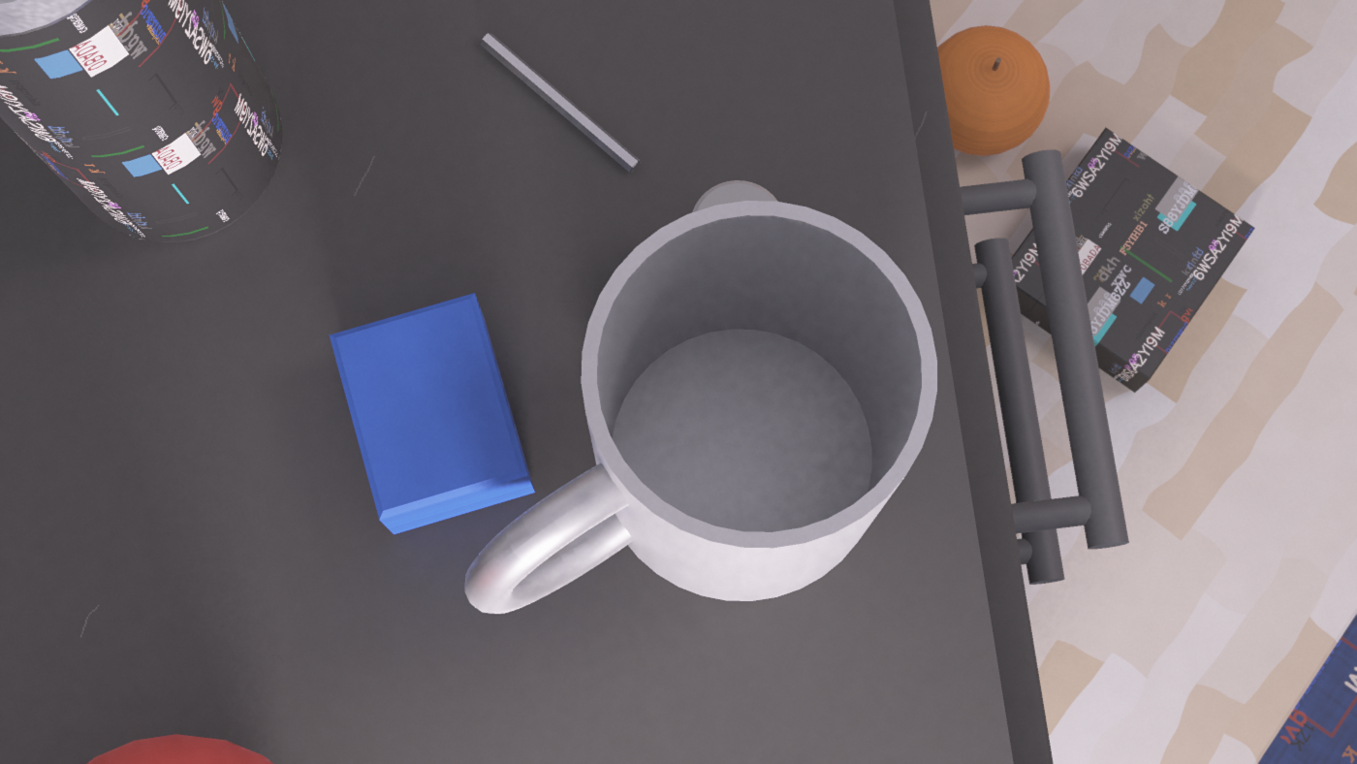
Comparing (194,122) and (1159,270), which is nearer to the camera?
(194,122)

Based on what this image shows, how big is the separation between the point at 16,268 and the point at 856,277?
213 millimetres

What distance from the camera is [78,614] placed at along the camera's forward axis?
0.442m

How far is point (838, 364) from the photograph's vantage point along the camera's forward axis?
445 millimetres

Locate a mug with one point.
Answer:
(733,411)

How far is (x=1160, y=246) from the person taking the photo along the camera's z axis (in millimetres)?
870

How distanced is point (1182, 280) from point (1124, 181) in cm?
5.3

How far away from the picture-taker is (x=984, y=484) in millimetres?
463

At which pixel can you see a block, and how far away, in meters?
(431,414), 0.426 meters

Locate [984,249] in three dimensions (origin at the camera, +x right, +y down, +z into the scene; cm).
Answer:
(9.6, -4.1, 59.2)

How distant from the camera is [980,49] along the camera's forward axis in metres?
0.864

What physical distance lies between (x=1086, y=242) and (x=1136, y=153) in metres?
0.050

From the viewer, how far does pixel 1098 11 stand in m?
0.927

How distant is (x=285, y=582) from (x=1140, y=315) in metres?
0.523

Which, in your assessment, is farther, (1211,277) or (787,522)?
(1211,277)

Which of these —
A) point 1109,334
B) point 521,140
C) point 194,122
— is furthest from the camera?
point 1109,334

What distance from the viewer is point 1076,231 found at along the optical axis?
2.859 ft

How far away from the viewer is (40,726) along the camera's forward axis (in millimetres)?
436

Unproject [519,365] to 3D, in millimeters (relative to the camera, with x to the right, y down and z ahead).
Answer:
(-39, -4, 456)
